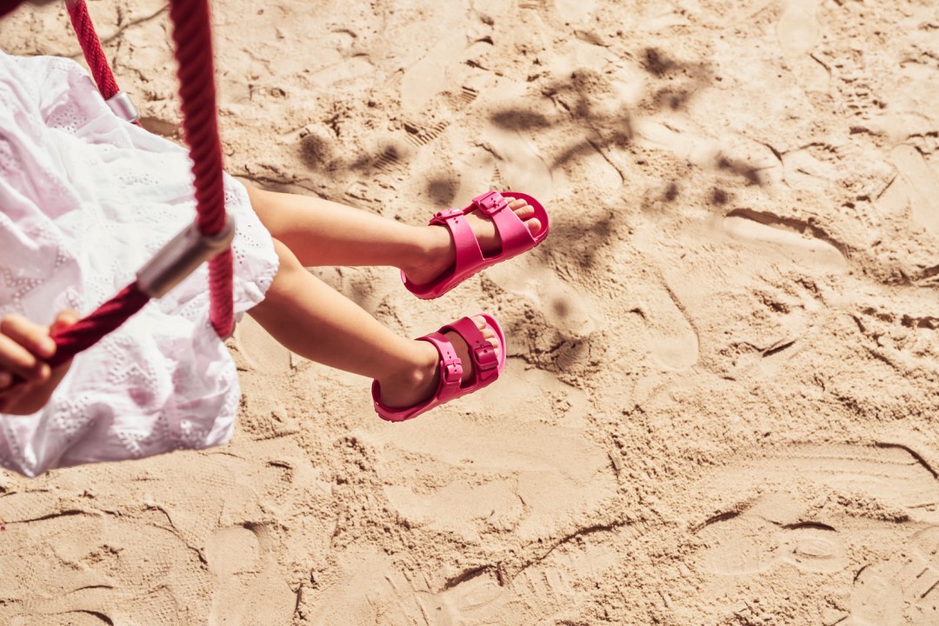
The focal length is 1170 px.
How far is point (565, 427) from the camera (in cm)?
122.6
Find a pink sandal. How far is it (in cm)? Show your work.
Position in the image: (470, 246)
Edges: (409, 289), (536, 201)
Apparent size = sqrt((536 - 409)^2 + (289 - 201)^2) = 155 px
Physical size: about 16.2 cm
Depth = focal length * physical size / apparent size = 1170 * 16.2 / 155 = 122.3 cm
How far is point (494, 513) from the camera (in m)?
1.183
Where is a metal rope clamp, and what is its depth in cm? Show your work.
Position in the image: (183, 258)
Edges: (138, 286), (234, 223)
Apparent size = sqrt((234 - 138)^2 + (286 - 223)^2) = 115 px
Physical size: about 7.4 cm
Depth = focal length * physical size / apparent size = 1170 * 7.4 / 115 = 75.3 cm
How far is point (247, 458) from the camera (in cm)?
120.5
